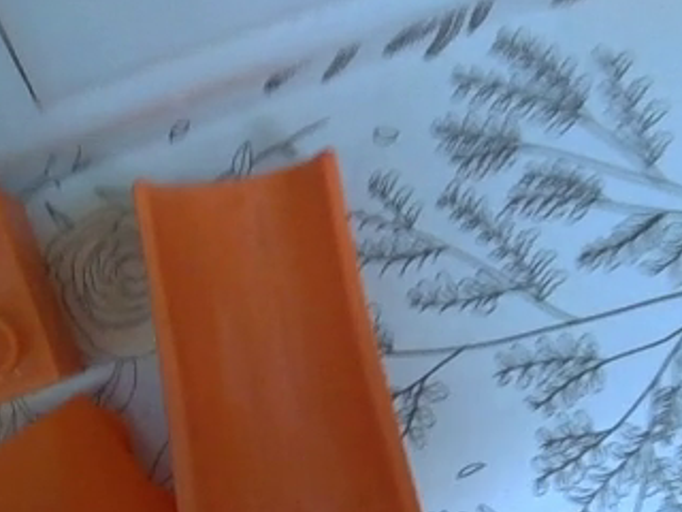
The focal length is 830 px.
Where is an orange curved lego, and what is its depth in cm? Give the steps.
Position in the image: (297, 500)
Edge pixels: (169, 411), (381, 376)
Apparent size = √((381 − 169)² + (411 − 376)²) = 215 px
Physical size ≈ 3.0 cm
Depth = focal length × physical size ÷ apparent size = 830 × 3.0 ÷ 215 = 11.6 cm
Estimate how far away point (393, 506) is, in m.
0.11
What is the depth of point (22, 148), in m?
0.11
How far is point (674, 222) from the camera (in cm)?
14.9
